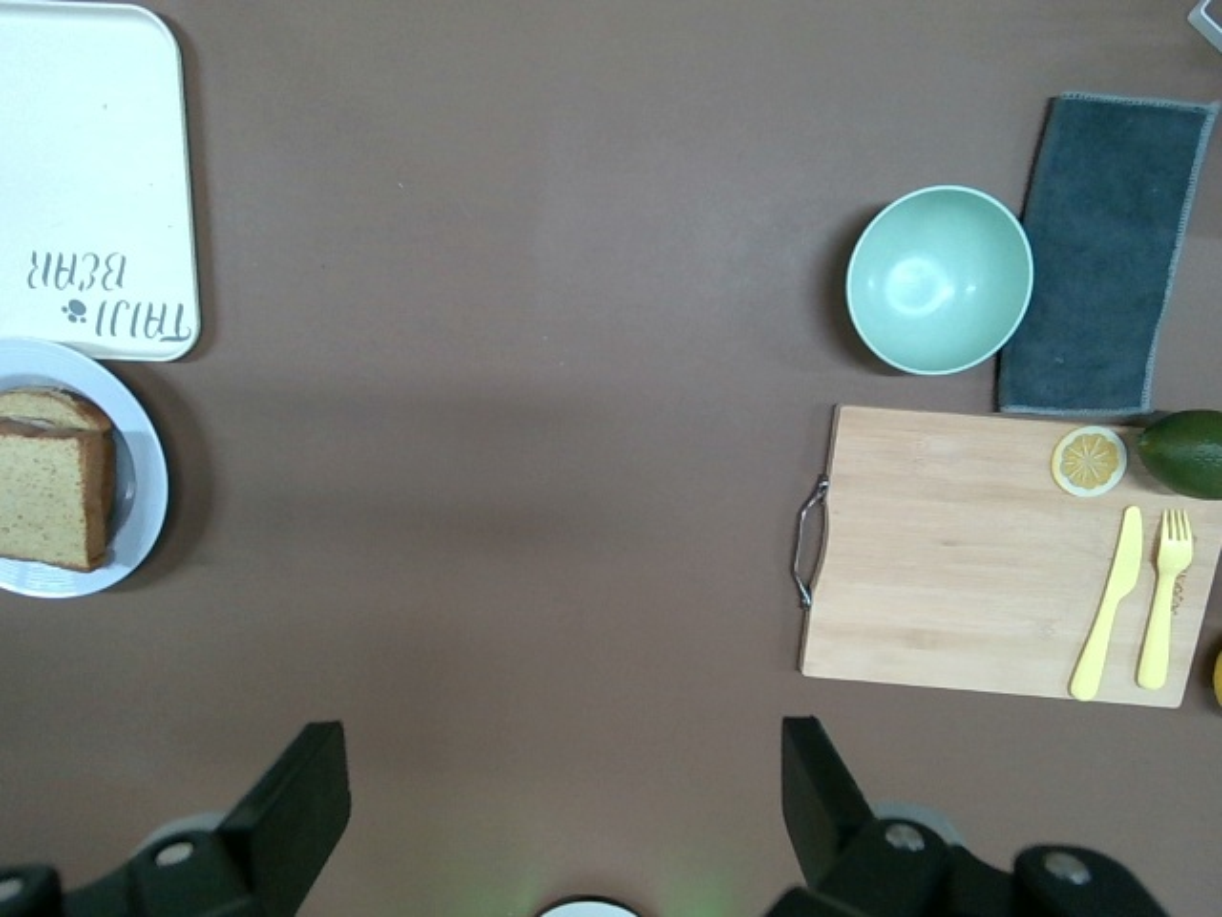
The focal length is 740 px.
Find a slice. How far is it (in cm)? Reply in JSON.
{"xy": [52, 469], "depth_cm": 55.4}
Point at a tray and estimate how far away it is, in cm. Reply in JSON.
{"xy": [961, 574], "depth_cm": 61.3}
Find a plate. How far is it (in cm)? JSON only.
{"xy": [27, 362], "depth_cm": 58.3}
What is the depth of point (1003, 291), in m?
0.541
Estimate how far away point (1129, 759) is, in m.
0.648
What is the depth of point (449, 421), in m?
0.610
